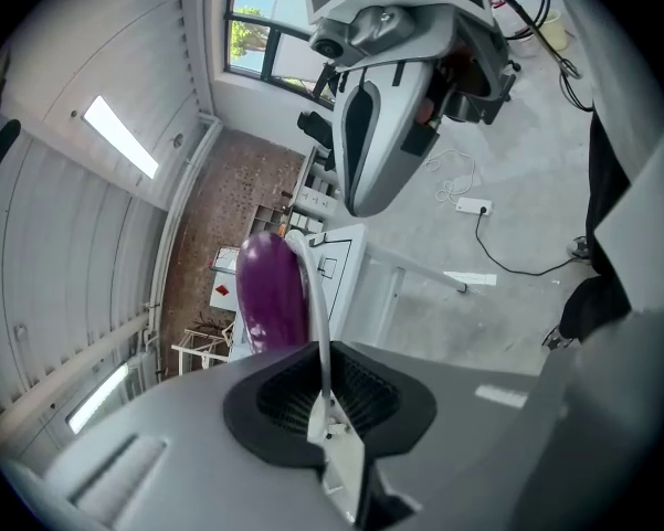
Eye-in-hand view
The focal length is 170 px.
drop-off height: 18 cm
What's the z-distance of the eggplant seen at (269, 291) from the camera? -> about 12 centimetres
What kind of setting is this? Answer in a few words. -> An indoor workspace with a brick wall
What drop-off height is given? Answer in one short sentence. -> The drop-off height given is 18 cm.
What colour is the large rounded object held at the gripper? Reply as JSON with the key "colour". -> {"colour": "purple"}
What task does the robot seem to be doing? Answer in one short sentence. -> The robot seems to be gripping and moving an eggplant.
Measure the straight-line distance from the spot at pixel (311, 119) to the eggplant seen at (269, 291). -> about 300 centimetres
